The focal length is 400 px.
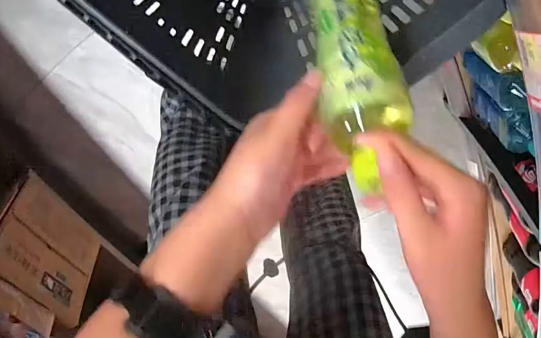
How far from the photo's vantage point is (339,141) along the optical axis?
0.254 metres

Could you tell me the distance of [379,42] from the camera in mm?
268

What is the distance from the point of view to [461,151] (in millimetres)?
887

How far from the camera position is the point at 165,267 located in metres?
0.231

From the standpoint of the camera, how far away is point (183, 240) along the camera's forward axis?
23.6 centimetres

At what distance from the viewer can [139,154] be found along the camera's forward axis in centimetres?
91.7

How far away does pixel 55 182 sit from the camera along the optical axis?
2.907 ft

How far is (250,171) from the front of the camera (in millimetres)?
247

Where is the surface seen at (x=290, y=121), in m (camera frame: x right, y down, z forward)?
(0.013, -0.031, 0.257)

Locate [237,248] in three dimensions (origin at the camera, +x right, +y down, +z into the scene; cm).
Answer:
(-2.1, 5.0, 24.8)

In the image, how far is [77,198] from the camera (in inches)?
35.39
